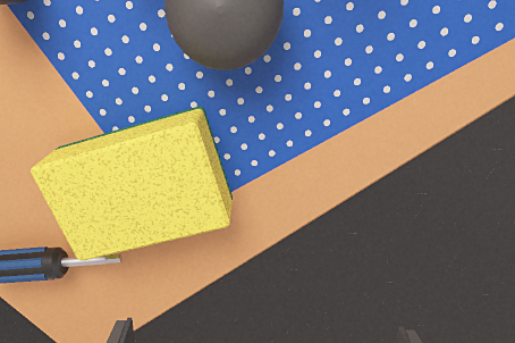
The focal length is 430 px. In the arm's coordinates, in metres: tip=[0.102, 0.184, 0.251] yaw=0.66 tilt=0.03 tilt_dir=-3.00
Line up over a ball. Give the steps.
Ball: at (224, 28)
Spot straight below the gripper: (259, 161)
Gap right in the image ≈ -0.019 m
Gap up in the image ≈ 0.081 m
Image right, in the arm's axes = (cos(yaw), sin(yaw)) = (cos(0.66), sin(0.66)) = (0.790, 0.613)
Image up, in the arm's axes = (-sin(yaw), cos(yaw)) = (-0.613, 0.790)
Move = gap right × image right + gap up × image up = -0.019 × (0.790, 0.613) + 0.081 × (-0.613, 0.790) = (-0.065, 0.052) m
Goal = tip + move = (0.102, 0.184) + (-0.065, 0.052) = (0.037, 0.236) m
Length of the move = √((-0.065)² + 0.052²) = 0.083 m
Lined up to begin with (within 0.02 m)? 0.083 ≥ 0.02, so no
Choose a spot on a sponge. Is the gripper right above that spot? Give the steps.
Sponge: at (137, 185)
Spot straight below the gripper: (259, 161)
Gap right in the image ≈ -0.067 m
Gap up in the image ≈ -0.002 m
Image right, in the arm's axes = (cos(yaw), sin(yaw)) = (cos(0.66), sin(0.66)) = (0.790, 0.613)
Image up, in the arm's axes = (-sin(yaw), cos(yaw)) = (-0.613, 0.790)
Move = gap right × image right + gap up × image up = -0.067 × (0.790, 0.613) + (-0.002) × (-0.613, 0.790) = (-0.052, -0.043) m
Goal = tip + move = (0.102, 0.184) + (-0.052, -0.043) = (0.050, 0.141) m
Length of the move = √((-0.052)² + (-0.043)²) = 0.067 m
Lined up (within 0.02 m)? 0.067 ≥ 0.02, so no
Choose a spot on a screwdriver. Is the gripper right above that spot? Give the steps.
Screwdriver: at (32, 265)
Spot straight below the gripper: (259, 161)
Gap right in the image ≈ -0.148 m
Gap up in the image ≈ -0.072 m
Image right, in the arm's axes = (cos(yaw), sin(yaw)) = (cos(0.66), sin(0.66)) = (0.790, 0.613)
Image up, in the arm's axes = (-sin(yaw), cos(yaw)) = (-0.613, 0.790)
Move = gap right × image right + gap up × image up = -0.148 × (0.790, 0.613) + (-0.072) × (-0.613, 0.790) = (-0.073, -0.148) m
Goal = tip + move = (0.102, 0.184) + (-0.073, -0.148) = (0.029, 0.036) m
Length of the move = √((-0.073)² + (-0.148)²) = 0.165 m
Lined up (within 0.02 m)? 0.165 ≥ 0.02, so no
